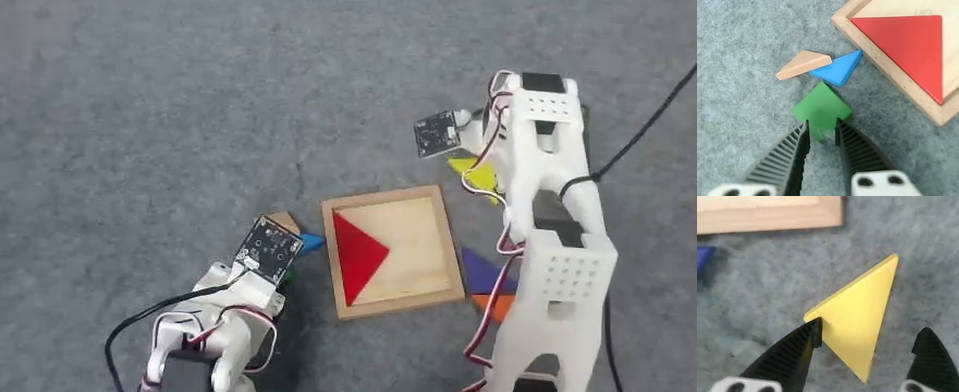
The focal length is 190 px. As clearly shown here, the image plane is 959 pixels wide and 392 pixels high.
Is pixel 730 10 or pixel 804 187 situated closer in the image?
pixel 804 187

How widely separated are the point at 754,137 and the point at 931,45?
0.491ft

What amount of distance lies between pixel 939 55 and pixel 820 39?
8.7cm

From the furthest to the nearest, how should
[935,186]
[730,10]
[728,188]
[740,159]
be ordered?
1. [730,10]
2. [740,159]
3. [935,186]
4. [728,188]

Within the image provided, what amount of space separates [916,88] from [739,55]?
0.481ft

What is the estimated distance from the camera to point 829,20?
6.02 inches

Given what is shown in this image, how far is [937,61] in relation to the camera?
0.13 m

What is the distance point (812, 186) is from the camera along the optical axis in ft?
0.47

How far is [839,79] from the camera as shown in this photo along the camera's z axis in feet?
0.44

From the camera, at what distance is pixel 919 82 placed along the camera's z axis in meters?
0.13

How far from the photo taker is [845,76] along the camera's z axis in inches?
5.33

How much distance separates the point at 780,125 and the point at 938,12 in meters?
0.14

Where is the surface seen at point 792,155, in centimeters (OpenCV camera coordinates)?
(-1.6, 3.0, 9.4)

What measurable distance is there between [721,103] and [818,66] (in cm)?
9.4

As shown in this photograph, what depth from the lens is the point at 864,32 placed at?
0.14 meters

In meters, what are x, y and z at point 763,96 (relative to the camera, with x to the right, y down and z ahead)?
(-0.051, 0.001, 0.156)

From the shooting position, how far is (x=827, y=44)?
151 mm

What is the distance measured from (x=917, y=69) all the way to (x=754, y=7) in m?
0.15

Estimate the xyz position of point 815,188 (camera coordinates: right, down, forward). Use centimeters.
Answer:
(-0.7, 7.0, 14.2)

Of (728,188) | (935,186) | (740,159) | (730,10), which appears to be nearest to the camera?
(728,188)

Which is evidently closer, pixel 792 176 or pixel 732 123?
pixel 792 176

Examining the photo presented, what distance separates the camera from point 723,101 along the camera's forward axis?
0.534ft

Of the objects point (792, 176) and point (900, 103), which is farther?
point (900, 103)
